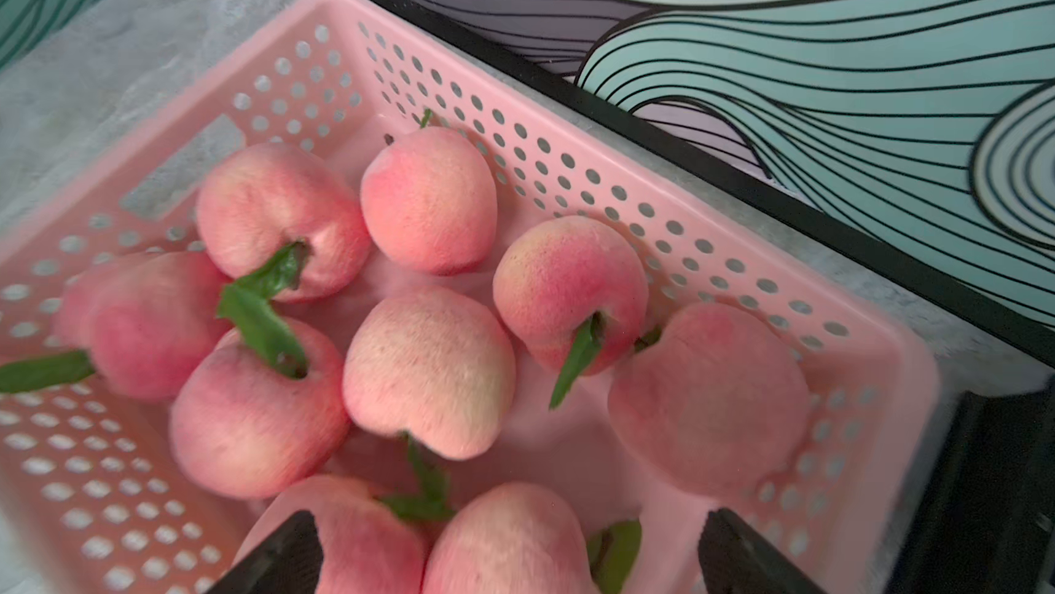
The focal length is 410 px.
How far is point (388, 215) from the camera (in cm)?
21.1
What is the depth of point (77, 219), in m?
0.199
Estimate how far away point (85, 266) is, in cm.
20.9
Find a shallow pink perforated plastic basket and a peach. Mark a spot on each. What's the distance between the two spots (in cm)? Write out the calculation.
Shallow pink perforated plastic basket: pixel (133, 539), depth ≈ 16.5 cm
Peach: pixel (432, 360), depth ≈ 17.3 cm
Offset in the image plane ≈ 13.6 cm
Depth offset = 17.3 − 16.5 = 0.8 cm
Distance = √(offset in the image plane² + depth offset²) = √(13.6² + 0.8²) = 13.6 cm
